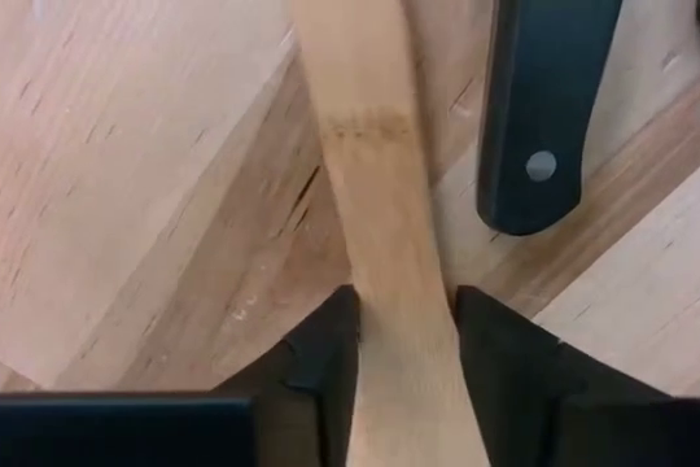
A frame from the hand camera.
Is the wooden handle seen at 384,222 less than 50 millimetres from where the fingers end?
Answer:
Yes.
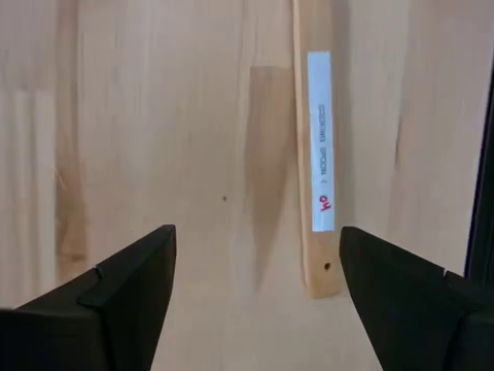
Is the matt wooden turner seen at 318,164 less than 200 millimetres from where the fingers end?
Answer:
Yes.
